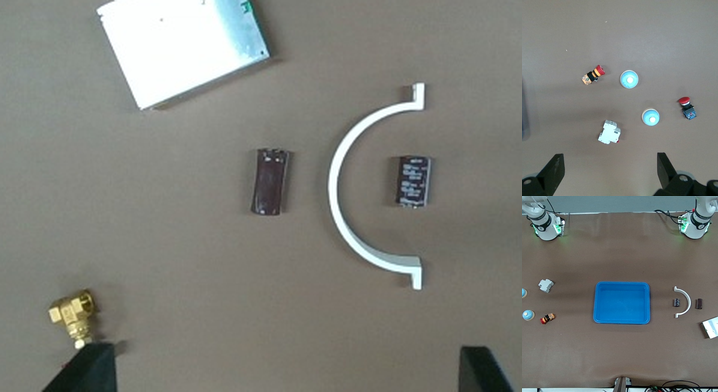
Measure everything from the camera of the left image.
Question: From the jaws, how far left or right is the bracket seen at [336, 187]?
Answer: Right 22mm.

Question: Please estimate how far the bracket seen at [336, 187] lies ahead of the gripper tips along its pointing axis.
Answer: 418mm.

